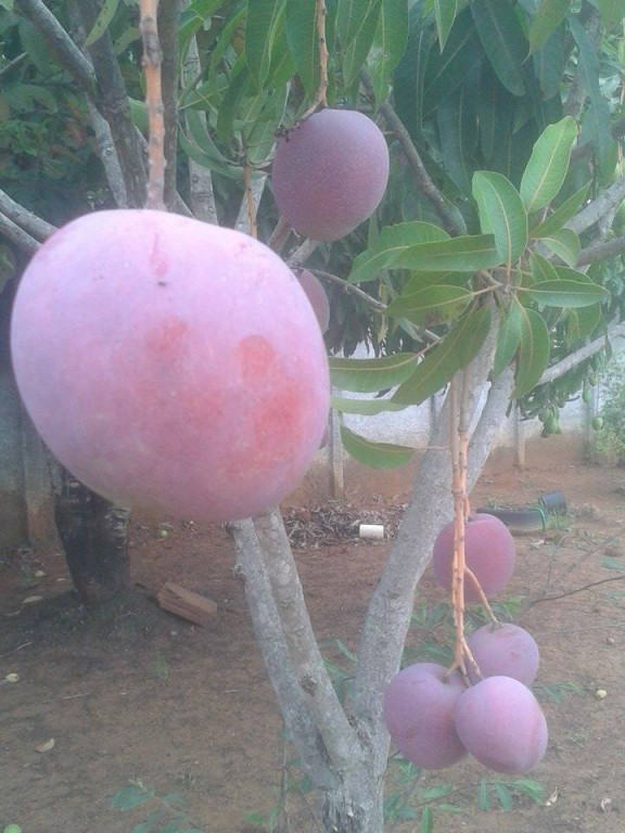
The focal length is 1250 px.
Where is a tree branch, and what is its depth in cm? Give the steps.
Location: (411, 563)
Endpoints: (379, 771), (496, 322)
Size in the image = sqrt((496 - 379)^2 + (771 - 322)^2) = 464 px
Physical size ≈ 50.4 cm
Depth = focal length * physical size / size in the image = 1250 * 50.4 / 464 = 135.8 cm
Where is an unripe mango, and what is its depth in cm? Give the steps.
Location: (330, 172)
Endpoints: (304, 234), (356, 111)
Size in the image = sqrt((356 - 304)^2 + (234 - 111)^2) = 134 px
Physical size ≈ 10.9 cm
Depth = focal length * physical size / size in the image = 1250 * 10.9 / 134 = 101.7 cm
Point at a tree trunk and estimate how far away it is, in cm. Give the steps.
Location: (93, 541)
Endpoints: (68, 473), (109, 599)
Size in the image = sqrt((109 - 68)^2 + (599 - 473)^2) = 133 px
Physical size ≈ 30.7 cm
Depth = focal length * physical size / size in the image = 1250 * 30.7 / 133 = 288.5 cm
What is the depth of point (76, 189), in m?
2.512
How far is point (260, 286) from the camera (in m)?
0.780
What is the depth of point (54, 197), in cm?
246.9
